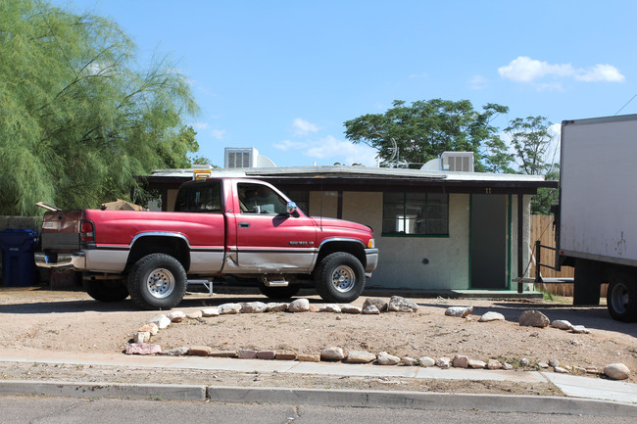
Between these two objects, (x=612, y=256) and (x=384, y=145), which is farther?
(x=384, y=145)

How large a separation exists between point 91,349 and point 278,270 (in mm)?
3776

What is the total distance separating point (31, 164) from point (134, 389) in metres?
8.90

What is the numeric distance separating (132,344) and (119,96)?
9.45m

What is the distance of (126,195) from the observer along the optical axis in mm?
17438

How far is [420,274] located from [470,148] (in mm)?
26663

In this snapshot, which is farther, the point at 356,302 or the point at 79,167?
the point at 79,167

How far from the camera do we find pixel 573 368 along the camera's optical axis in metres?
7.45

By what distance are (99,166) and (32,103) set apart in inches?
78.0

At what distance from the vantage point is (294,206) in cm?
1120

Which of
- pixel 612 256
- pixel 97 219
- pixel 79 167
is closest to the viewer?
pixel 97 219

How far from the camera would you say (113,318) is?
9.34 meters

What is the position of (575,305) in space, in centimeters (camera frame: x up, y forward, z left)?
(-180, 1266, -497)

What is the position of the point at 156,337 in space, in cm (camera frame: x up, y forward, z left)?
(-160, 837, 207)

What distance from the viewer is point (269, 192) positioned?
11406mm

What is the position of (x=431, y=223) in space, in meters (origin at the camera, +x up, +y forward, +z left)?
(-0.30, 16.91, -2.92)

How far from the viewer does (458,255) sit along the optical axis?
55.2 ft

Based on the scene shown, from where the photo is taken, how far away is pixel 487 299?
15633 millimetres

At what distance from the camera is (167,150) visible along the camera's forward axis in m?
17.0

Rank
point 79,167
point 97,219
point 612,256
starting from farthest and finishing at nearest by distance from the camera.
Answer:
point 79,167, point 612,256, point 97,219

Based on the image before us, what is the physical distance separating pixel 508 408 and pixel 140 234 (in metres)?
6.17

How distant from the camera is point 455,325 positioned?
9055mm

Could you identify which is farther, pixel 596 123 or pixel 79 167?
pixel 79 167
